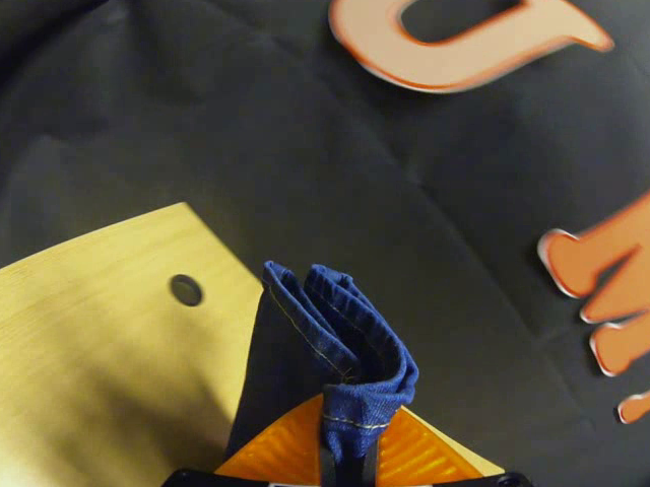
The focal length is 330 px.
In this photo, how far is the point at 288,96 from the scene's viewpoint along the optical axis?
43.2 cm

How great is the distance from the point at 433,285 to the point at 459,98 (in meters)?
0.317

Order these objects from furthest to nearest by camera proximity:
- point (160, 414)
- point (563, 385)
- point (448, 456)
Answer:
point (563, 385), point (160, 414), point (448, 456)

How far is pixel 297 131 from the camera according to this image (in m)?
0.451

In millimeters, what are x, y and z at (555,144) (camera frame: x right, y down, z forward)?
(298, -155, 332)

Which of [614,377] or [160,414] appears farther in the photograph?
[614,377]

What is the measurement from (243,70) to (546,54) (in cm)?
43.3

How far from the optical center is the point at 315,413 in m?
0.110

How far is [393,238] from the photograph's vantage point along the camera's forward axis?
1.560ft

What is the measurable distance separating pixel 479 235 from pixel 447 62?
279 millimetres

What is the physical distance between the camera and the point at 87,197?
1.913 ft

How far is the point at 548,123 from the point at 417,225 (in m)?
0.254

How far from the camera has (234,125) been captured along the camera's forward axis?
47.0 cm

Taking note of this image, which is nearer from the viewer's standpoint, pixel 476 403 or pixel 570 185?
pixel 570 185

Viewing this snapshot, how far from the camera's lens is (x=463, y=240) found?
1.436 feet

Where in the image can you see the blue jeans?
[334,335]

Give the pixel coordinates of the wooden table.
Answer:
[48, 344]

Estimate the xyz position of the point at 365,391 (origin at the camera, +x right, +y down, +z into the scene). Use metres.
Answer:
(0.012, 0.053, 0.092)

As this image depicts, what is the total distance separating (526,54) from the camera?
0.289 meters
